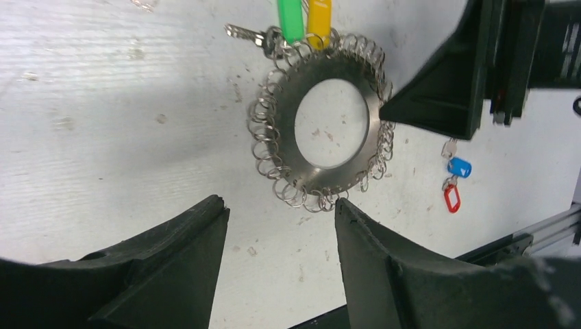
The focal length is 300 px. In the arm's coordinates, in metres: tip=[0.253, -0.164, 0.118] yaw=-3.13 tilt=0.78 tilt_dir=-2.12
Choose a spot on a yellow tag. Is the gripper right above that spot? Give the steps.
Yellow tag: at (321, 27)
Spot straight below the gripper: (220, 158)
Gap right in the picture: about 0.090 m
Gap up in the picture: about 0.108 m
Picture right, in the arm's axes = (cos(yaw), sin(yaw)) = (cos(-3.13), sin(-3.13)) = (-1.000, -0.012)
Picture up, in the arm's axes = (-sin(yaw), cos(yaw)) = (0.012, -1.000)
Move = gap right * picture right + gap up * picture up = 0.090 * (-1.000, -0.012) + 0.108 * (0.012, -1.000) = (-0.089, -0.109) m
Target = tip + move = (0.253, -0.164) + (-0.089, -0.109) = (0.164, -0.273) m
Length of the move = sqrt((-0.089)^2 + (-0.109)^2) = 0.141 m
Lined up (within 0.02 m)? 0.141 >= 0.02, so no
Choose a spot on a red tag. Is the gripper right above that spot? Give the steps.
Red tag: at (453, 197)
Spot straight below the gripper: (220, 158)
Gap right in the picture: about 0.314 m
Gap up in the picture: about -0.084 m
Picture right, in the arm's axes = (cos(yaw), sin(yaw)) = (cos(-3.13), sin(-3.13)) = (-1.000, -0.012)
Picture up, in the arm's axes = (-sin(yaw), cos(yaw)) = (0.012, -1.000)
Move = gap right * picture right + gap up * picture up = 0.314 * (-1.000, -0.012) + (-0.084) * (0.012, -1.000) = (-0.315, 0.080) m
Target = tip + move = (0.253, -0.164) + (-0.315, 0.080) = (-0.062, -0.084) m
Length of the move = sqrt((-0.315)^2 + 0.080^2) = 0.325 m
Lined up (within 0.02 m)? 0.325 >= 0.02, so no
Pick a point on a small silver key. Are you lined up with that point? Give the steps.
Small silver key: at (263, 39)
Spot straight below the gripper: (220, 158)
Gap right in the picture: about 0.038 m
Gap up in the picture: about 0.096 m
Picture right, in the arm's axes = (cos(yaw), sin(yaw)) = (cos(-3.13), sin(-3.13)) = (-1.000, -0.012)
Picture up, in the arm's axes = (-sin(yaw), cos(yaw)) = (0.012, -1.000)
Move = gap right * picture right + gap up * picture up = 0.038 * (-1.000, -0.012) + 0.096 * (0.012, -1.000) = (-0.037, -0.096) m
Target = tip + move = (0.253, -0.164) + (-0.037, -0.096) = (0.216, -0.260) m
Length of the move = sqrt((-0.037)^2 + (-0.096)^2) = 0.103 m
Lined up (within 0.02 m)? 0.103 >= 0.02, so no
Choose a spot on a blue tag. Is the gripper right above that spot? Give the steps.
Blue tag: at (458, 166)
Spot straight below the gripper: (220, 158)
Gap right in the picture: about 0.312 m
Gap up in the picture: about -0.039 m
Picture right, in the arm's axes = (cos(yaw), sin(yaw)) = (cos(-3.13), sin(-3.13)) = (-1.000, -0.012)
Picture up, in the arm's axes = (-sin(yaw), cos(yaw)) = (0.012, -1.000)
Move = gap right * picture right + gap up * picture up = 0.312 * (-1.000, -0.012) + (-0.039) * (0.012, -1.000) = (-0.312, 0.035) m
Target = tip + move = (0.253, -0.164) + (-0.312, 0.035) = (-0.059, -0.129) m
Length of the move = sqrt((-0.312)^2 + 0.035^2) = 0.314 m
Lined up (within 0.02 m)? 0.314 >= 0.02, so no
